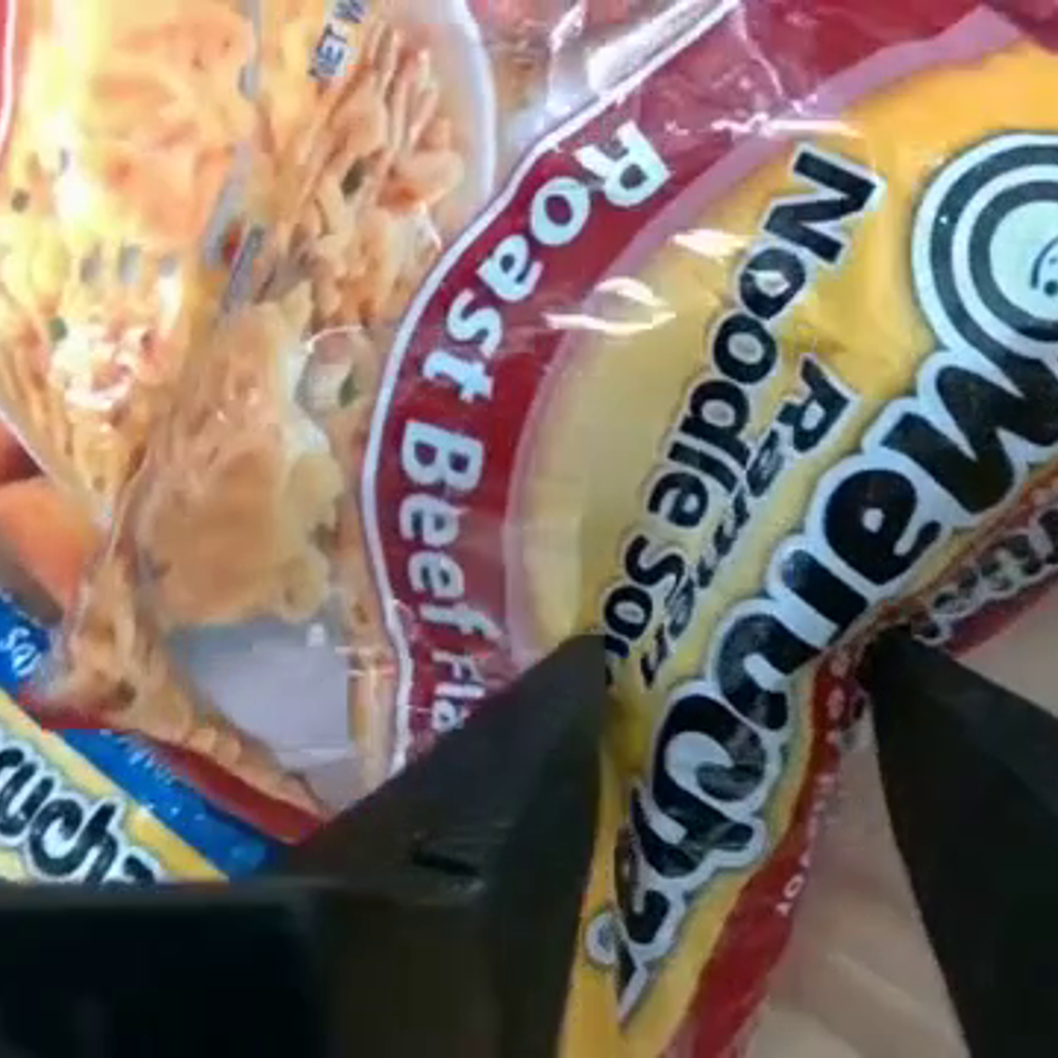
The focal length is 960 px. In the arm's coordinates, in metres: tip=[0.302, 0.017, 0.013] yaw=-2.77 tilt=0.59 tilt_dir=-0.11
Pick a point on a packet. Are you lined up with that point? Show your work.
Packet: at (912, 386)
Going straight down, the gripper lands at: (761, 682)
Offset right in the picture ≈ 0.022 m
Offset up in the picture ≈ 0.033 m
Picture right, in the arm's axes = (cos(yaw), sin(yaw)) = (cos(-2.77), sin(-2.77)) = (-0.932, -0.363)
Picture up, in the arm's axes = (-sin(yaw), cos(yaw)) = (0.363, -0.932)
Move = offset right × picture right + offset up × picture up = 0.022 × (-0.932, -0.363) + 0.033 × (0.363, -0.932) = (-0.009, -0.039) m
Target = tip + move = (0.302, 0.017) + (-0.009, -0.039) = (0.293, -0.022) m
Distance to move = √((-0.009)² + (-0.039)²) = 0.040 m
Lined up (within 0.02 m)? 0.040 ≥ 0.02, so no
